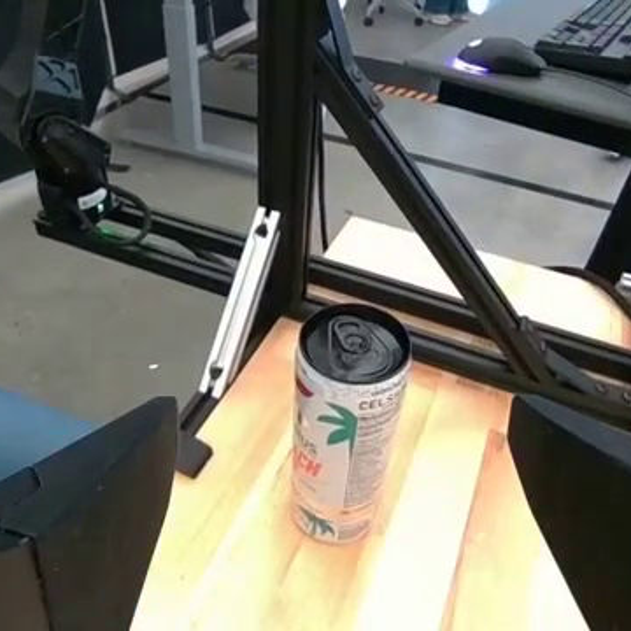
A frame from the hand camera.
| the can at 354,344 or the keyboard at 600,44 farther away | The keyboard |
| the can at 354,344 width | 5.1 cm |
